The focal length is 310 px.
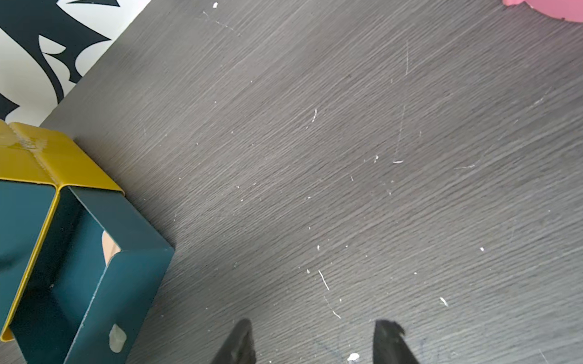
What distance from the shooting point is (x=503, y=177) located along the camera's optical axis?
192 mm

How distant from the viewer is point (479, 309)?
0.642 ft

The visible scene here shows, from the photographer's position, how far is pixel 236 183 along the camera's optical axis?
0.333 metres

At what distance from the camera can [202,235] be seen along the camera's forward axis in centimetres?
35.4

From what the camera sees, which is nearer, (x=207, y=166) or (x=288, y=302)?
(x=288, y=302)

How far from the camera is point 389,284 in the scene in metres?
0.231

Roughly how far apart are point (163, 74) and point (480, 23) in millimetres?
391

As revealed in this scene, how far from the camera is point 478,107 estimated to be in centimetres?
20.4

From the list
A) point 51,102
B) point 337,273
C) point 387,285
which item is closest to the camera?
point 387,285

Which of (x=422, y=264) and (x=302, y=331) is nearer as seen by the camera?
(x=422, y=264)

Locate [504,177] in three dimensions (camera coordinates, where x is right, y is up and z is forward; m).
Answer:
(0.144, 0.002, 0.192)

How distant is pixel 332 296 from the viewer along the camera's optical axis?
257 millimetres

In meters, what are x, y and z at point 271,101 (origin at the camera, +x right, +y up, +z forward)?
(-0.019, 0.079, 0.317)

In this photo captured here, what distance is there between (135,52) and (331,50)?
0.348 meters

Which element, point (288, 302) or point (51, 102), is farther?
point (51, 102)

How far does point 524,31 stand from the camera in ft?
0.626

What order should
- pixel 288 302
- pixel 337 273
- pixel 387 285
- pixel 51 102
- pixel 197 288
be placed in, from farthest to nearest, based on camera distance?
pixel 51 102
pixel 197 288
pixel 288 302
pixel 337 273
pixel 387 285

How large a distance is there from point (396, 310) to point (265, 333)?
4.97 inches

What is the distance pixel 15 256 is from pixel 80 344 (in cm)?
11.5

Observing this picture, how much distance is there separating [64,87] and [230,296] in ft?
1.689

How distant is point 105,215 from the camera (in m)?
0.363

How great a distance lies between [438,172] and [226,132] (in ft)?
0.748

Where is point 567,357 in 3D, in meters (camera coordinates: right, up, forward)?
(0.161, -0.095, 0.168)
